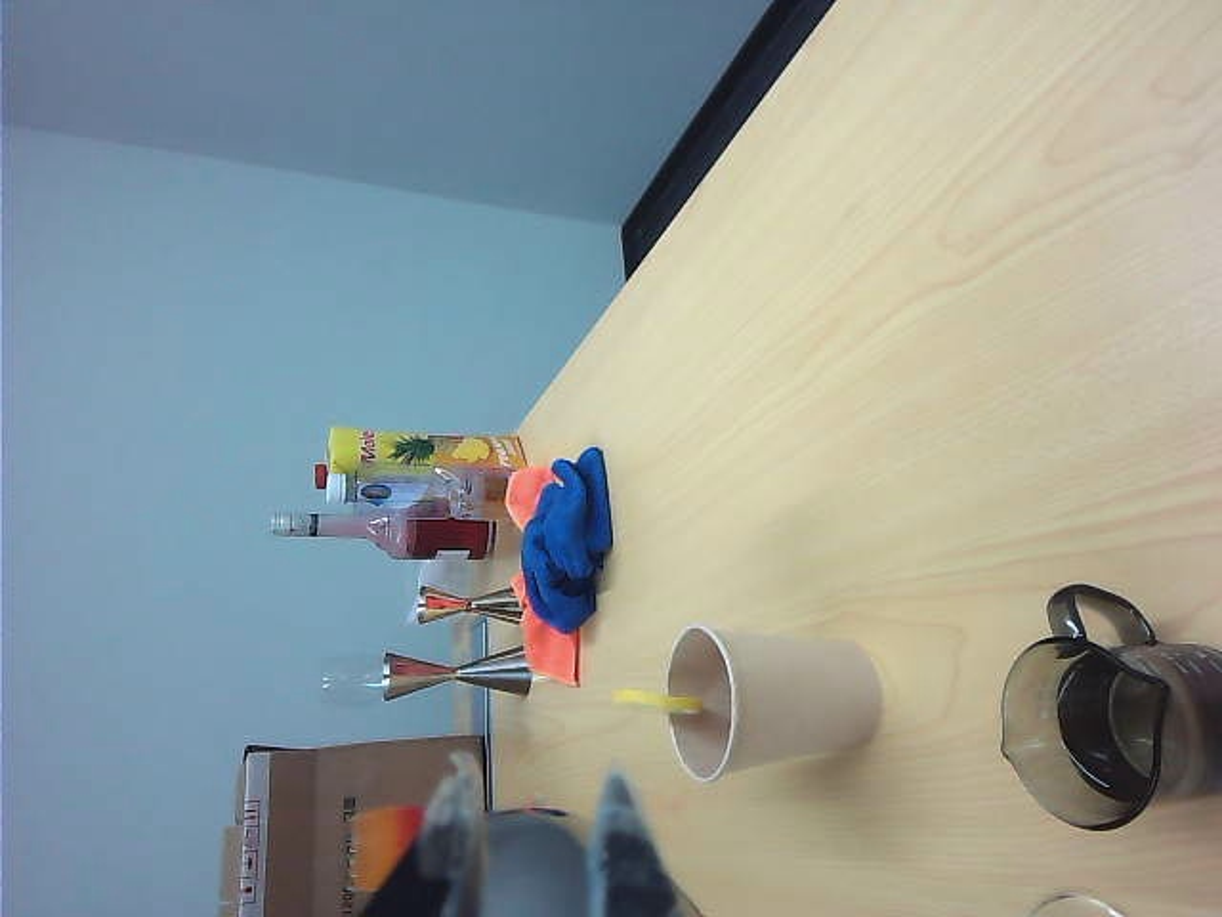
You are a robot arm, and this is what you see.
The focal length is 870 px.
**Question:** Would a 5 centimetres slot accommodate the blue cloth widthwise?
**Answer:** No

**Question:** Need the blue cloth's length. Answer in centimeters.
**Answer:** 17.1

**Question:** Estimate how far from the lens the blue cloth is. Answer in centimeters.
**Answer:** 78.8

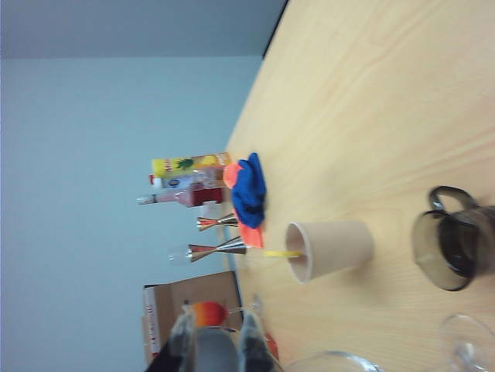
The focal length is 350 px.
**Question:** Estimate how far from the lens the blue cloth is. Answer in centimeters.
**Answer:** 78.9

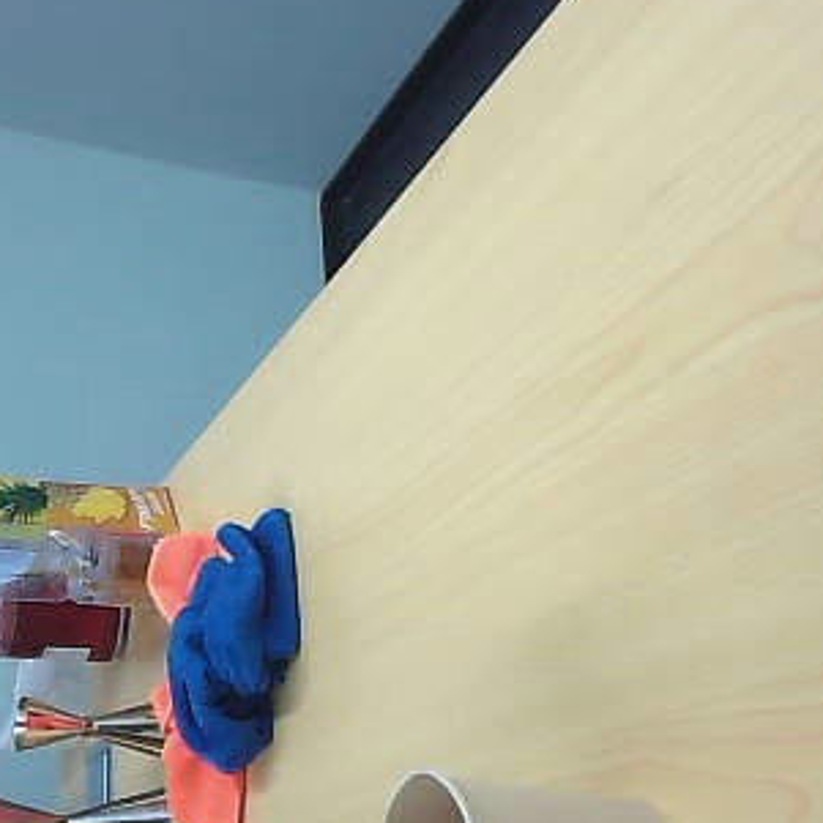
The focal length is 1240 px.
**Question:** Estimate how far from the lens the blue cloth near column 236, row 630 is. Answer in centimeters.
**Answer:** 79.2

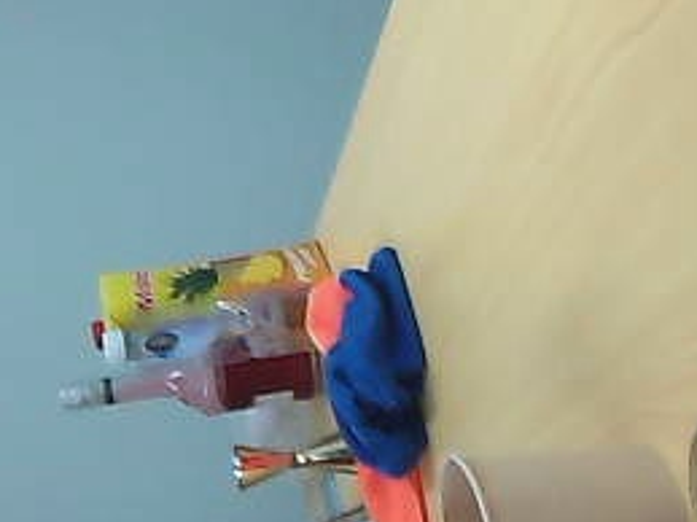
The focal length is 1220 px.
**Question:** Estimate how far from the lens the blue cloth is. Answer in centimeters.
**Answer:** 92.5

